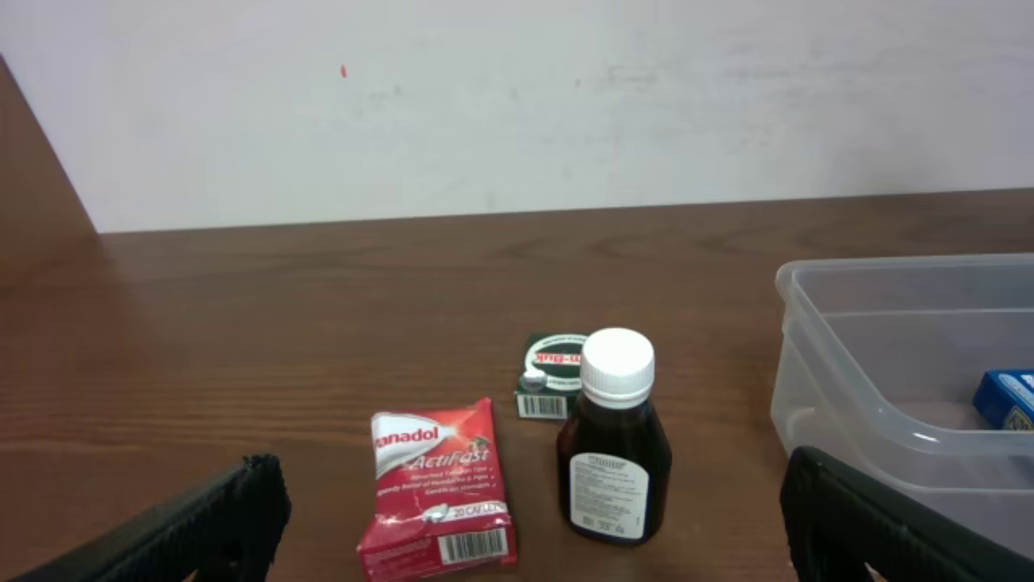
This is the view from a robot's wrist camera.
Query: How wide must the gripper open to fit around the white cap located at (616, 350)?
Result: 2.9 cm
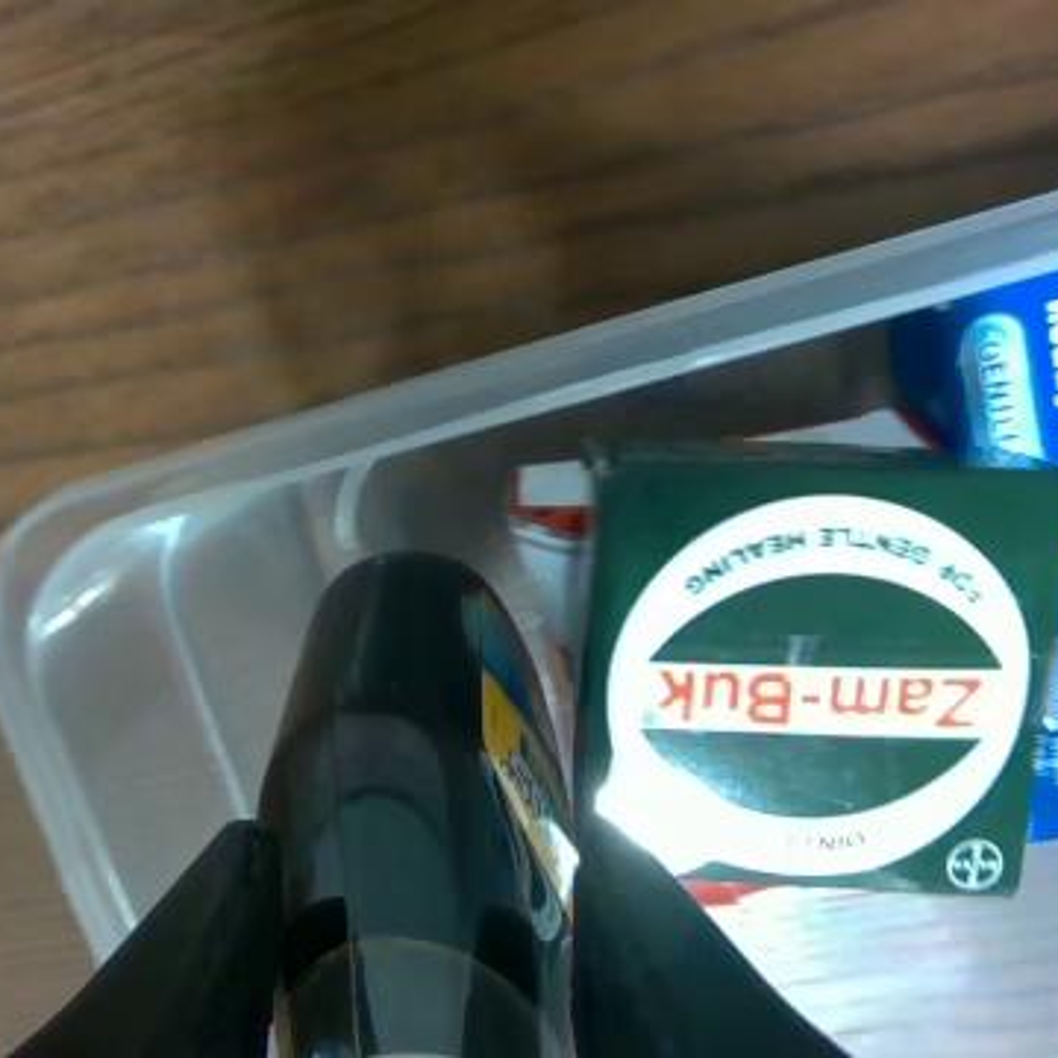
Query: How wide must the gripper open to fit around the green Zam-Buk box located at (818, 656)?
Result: 6.1 cm
